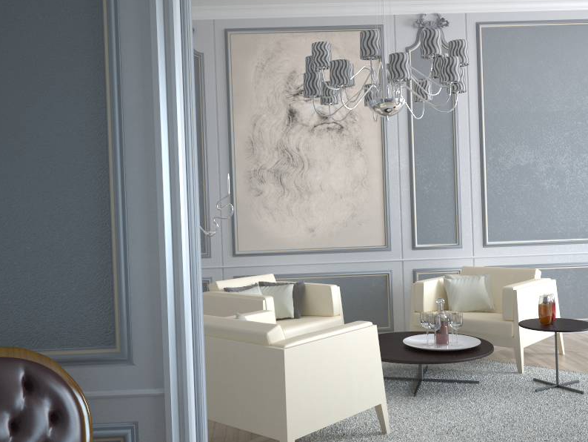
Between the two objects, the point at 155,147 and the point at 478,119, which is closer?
the point at 155,147

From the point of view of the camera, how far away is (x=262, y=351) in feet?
9.17

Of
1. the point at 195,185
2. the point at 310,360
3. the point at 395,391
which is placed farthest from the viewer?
the point at 395,391

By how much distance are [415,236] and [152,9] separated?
13.2 ft

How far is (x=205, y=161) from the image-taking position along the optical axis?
208 inches

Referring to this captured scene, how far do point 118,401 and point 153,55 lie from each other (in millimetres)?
889

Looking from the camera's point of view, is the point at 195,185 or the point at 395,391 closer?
the point at 195,185

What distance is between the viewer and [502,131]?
5411mm

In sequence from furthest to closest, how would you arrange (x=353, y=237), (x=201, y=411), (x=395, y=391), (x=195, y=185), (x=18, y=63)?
(x=353, y=237)
(x=395, y=391)
(x=195, y=185)
(x=201, y=411)
(x=18, y=63)

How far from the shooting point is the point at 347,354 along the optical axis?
3.02 metres

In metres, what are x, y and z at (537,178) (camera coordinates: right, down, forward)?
(2.00, -0.35, 5.43)

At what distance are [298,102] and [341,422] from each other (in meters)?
2.79

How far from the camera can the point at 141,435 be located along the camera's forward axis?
1.69 meters

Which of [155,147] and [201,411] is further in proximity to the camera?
[201,411]

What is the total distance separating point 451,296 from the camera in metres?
4.79

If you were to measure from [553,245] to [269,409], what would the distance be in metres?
3.55

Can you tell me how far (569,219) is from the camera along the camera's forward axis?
5.45 meters

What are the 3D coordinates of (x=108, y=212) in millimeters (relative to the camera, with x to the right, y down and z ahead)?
(-475, -22, 1677)

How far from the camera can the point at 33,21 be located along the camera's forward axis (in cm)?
166

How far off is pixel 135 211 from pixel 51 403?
1.63ft

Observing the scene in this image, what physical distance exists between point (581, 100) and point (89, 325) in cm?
491

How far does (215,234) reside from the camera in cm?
532

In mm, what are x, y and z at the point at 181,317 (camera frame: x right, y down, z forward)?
(-293, 249, 1701)
